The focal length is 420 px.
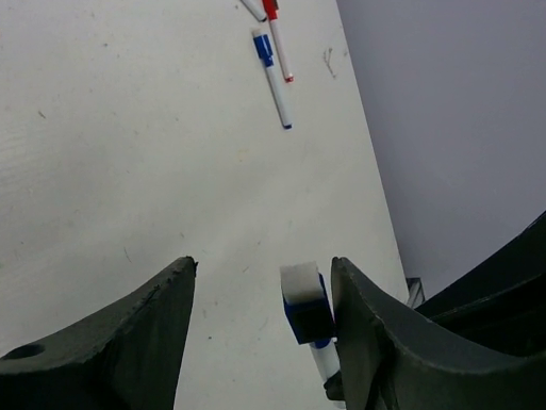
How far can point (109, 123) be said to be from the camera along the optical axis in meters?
0.28

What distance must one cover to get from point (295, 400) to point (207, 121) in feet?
0.96

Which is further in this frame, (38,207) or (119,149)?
(119,149)

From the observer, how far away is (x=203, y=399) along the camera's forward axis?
1.076ft

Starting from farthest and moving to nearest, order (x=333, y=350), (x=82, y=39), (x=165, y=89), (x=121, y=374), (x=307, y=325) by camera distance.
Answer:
(x=165, y=89) → (x=82, y=39) → (x=333, y=350) → (x=307, y=325) → (x=121, y=374)

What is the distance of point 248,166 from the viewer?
1.336 feet

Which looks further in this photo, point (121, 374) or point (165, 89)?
point (165, 89)

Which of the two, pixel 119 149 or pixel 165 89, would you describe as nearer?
pixel 119 149

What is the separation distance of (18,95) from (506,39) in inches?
24.53

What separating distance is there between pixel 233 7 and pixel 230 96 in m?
0.10

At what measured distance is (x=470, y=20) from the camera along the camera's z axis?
0.60 meters

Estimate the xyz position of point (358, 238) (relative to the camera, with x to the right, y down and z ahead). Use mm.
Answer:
(125, 48, 605)

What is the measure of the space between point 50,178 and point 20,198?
0.02 m

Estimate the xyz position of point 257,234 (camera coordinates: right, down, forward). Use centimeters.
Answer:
(-1.5, 2.9, 40.7)

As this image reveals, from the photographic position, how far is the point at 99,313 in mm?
97

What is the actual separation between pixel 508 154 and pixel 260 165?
17.52 inches

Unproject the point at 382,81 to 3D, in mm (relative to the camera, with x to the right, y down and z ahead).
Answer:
(187, -211, 693)

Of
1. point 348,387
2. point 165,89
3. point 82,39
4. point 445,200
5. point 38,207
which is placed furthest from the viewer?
point 445,200

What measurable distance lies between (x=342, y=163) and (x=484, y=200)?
282 mm

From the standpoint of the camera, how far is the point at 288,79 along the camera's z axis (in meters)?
0.48

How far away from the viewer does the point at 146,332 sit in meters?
0.10

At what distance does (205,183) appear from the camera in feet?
1.17

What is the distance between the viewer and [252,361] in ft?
1.25
